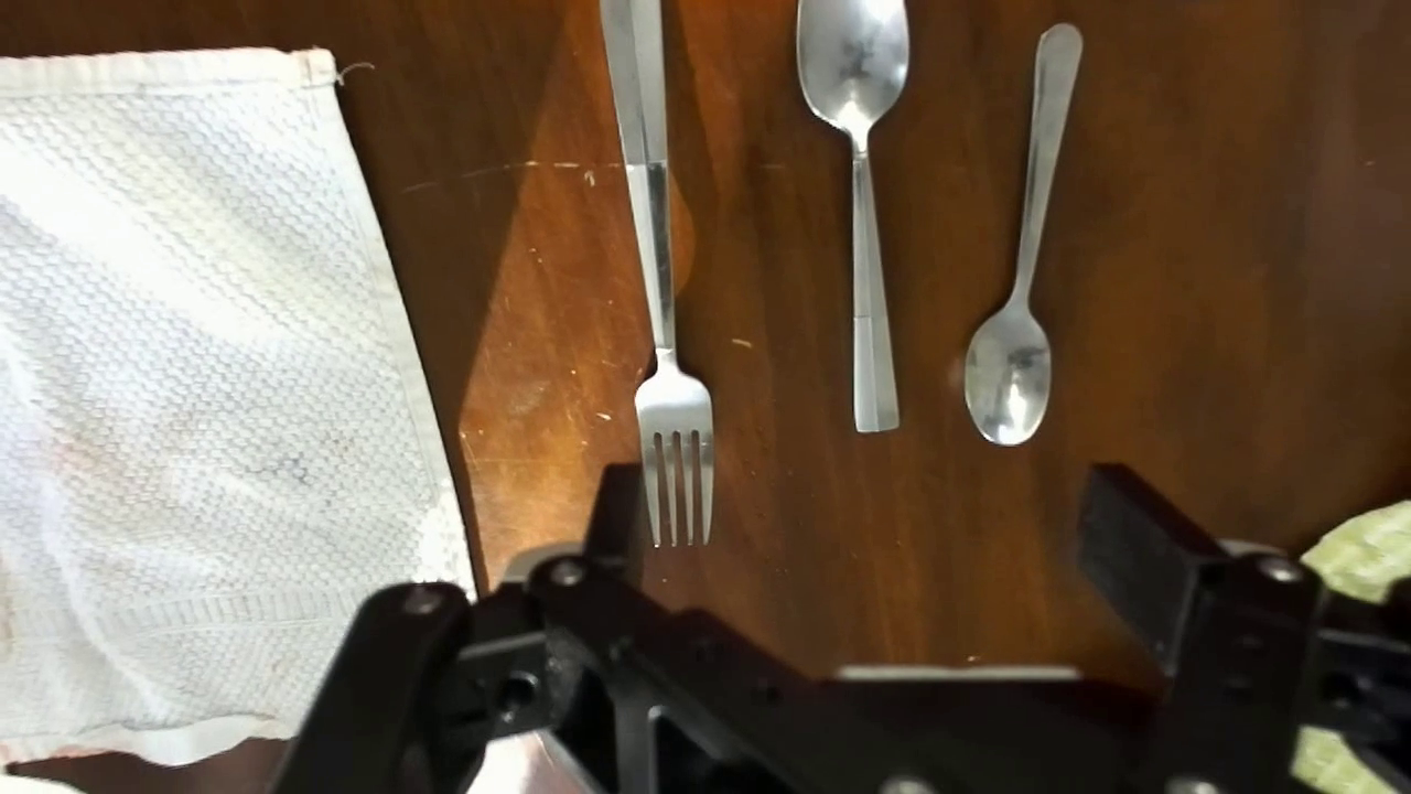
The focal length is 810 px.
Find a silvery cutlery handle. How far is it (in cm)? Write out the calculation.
Position in the image: (874, 382)
Edge pixels: (869, 157), (877, 430)
Size in the image = √((877 − 869)² + (430 − 157)²) = 273 px
Actual size ≈ 9.7 cm
Depth = focal length × actual size / size in the image = 810 × 9.7 / 273 = 28.8 cm
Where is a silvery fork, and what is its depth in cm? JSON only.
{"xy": [674, 422], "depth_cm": 29.9}
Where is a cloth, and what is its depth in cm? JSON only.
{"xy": [227, 494], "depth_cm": 31.1}
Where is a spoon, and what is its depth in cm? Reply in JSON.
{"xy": [1006, 360], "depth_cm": 27.9}
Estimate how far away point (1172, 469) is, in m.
0.300
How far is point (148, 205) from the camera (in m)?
0.263
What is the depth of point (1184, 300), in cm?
27.7
